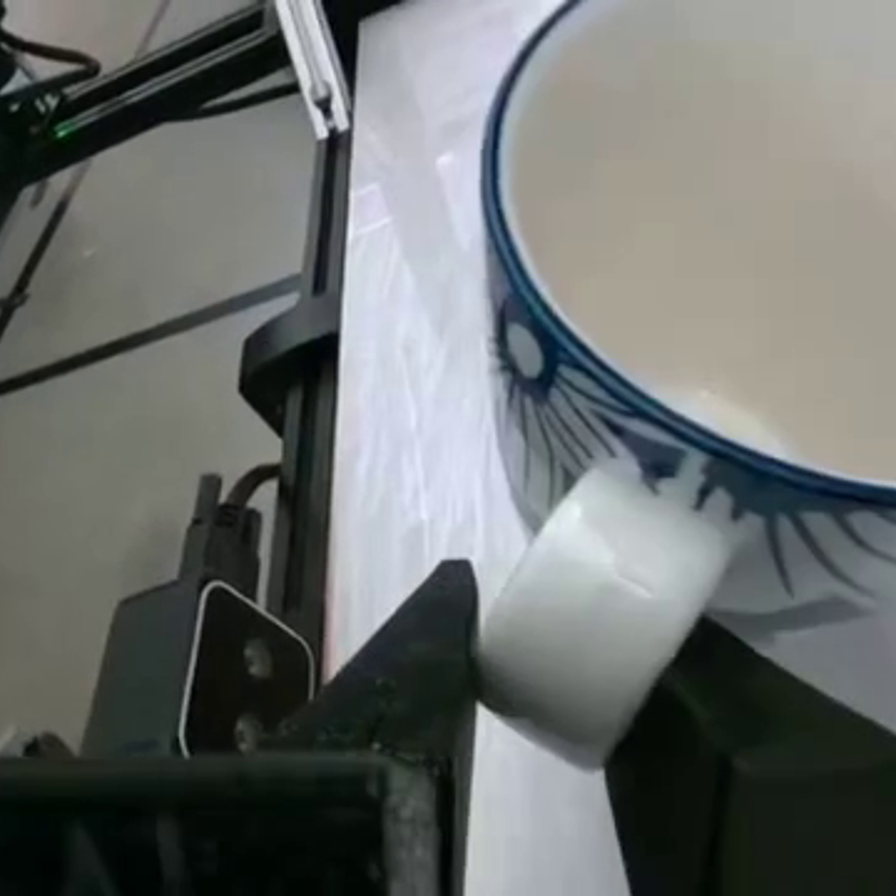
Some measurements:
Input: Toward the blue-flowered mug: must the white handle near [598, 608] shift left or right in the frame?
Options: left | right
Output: right
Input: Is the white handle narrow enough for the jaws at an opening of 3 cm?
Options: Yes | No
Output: Yes
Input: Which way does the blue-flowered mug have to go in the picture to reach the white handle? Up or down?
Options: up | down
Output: down
